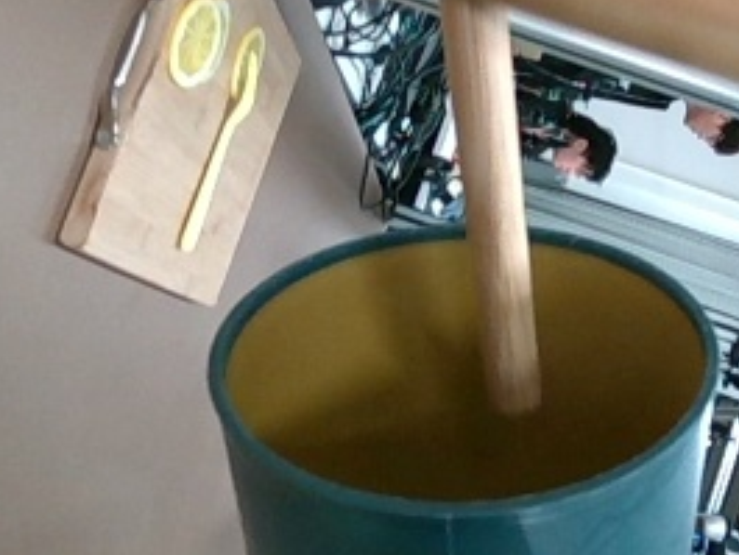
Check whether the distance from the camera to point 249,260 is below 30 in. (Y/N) N
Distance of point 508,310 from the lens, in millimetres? 181
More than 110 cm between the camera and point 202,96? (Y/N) N
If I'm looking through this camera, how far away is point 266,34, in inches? 34.3
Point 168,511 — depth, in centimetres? 115.7
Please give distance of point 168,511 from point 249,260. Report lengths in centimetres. 27.7
